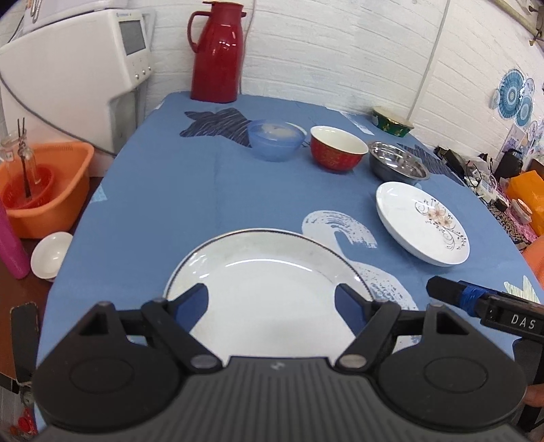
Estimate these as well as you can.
### Sharing only one half of the picture, right or left, which half would mostly show the steel bowl at (403, 165)?
right

### Which side edge of the image is the rimmed white plate at (422, 224) not close to, left or right?
left

### Between saying the rimmed white plate at (422, 224) is on the photo's right and saying it is on the photo's left, which is accurate, the second or the first?
the first

